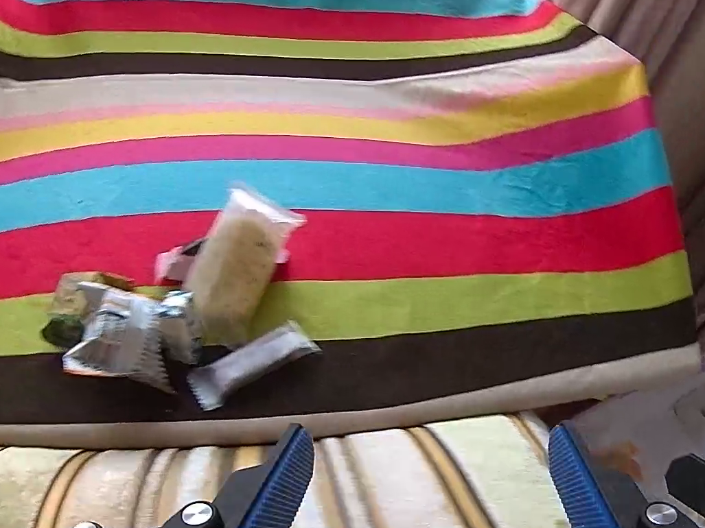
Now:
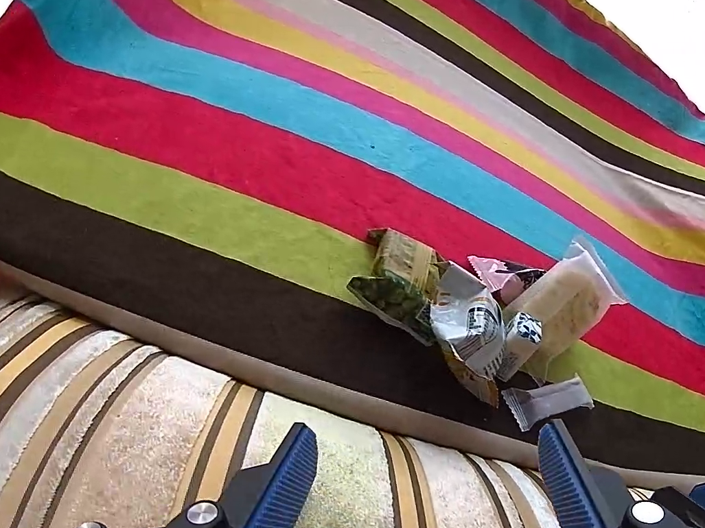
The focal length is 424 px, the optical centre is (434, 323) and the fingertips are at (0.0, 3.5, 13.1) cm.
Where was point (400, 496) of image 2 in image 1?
[47, 502]
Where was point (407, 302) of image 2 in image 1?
[75, 331]
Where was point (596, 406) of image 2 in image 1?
[327, 347]
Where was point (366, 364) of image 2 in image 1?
[64, 397]
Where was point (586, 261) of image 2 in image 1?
[238, 203]
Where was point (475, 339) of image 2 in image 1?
[95, 344]
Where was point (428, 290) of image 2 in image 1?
[85, 313]
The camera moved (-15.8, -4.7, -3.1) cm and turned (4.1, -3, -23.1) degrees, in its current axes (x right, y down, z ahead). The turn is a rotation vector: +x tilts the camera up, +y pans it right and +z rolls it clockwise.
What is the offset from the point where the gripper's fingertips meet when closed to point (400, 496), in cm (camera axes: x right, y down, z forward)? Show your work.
Same point in image 1: (47, 502)
Lens distortion: too large to triangulate
Depth by eye ≈ 14.1 cm
Right of the camera ≈ -1.2 cm
Down from the camera ≈ 6.1 cm
Offset = (right, down, depth) − fingertips = (-1.2, 6.1, 14.1) − (0.0, 3.5, 13.1) = (-1.2, 2.6, 1.0) cm
Between the fingers? no
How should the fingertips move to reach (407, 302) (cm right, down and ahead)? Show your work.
Same point in image 1: (75, 331)
Lens distortion: too large to triangulate
Depth by eye ≈ 20.3 cm
Right of the camera = (x − centre x) × depth ÷ focal length = (407 − 434) × 20.3 ÷ 424 = -1.3 cm
Down from the camera = (y − centre y) × depth ÷ focal length = (302 − 323) × 20.3 ÷ 424 = -1.0 cm
Offset = (right, down, depth) − fingertips = (-1.3, -1.0, 20.3) − (0.0, 3.5, 13.1) = (-1.3, -4.5, 7.2) cm
Between the fingers? no
